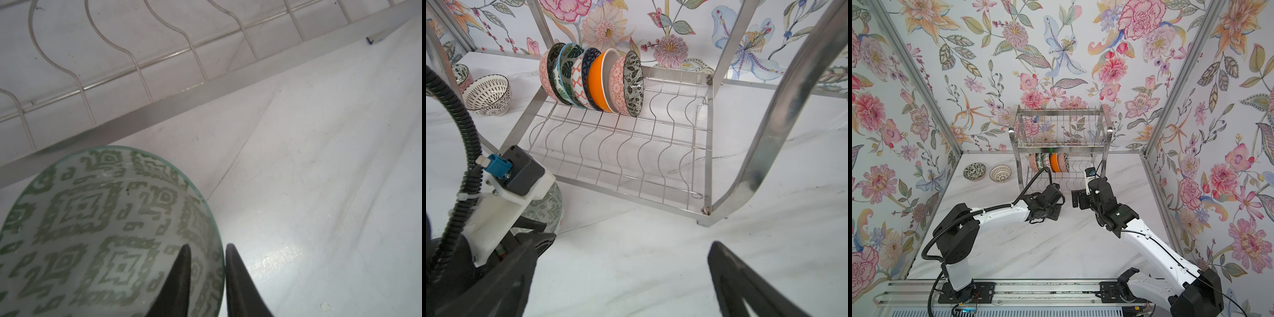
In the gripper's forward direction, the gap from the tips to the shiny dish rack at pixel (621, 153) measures 27.0 centimeters.
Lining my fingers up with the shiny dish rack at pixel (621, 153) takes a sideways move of 0.5 centimeters to the right.
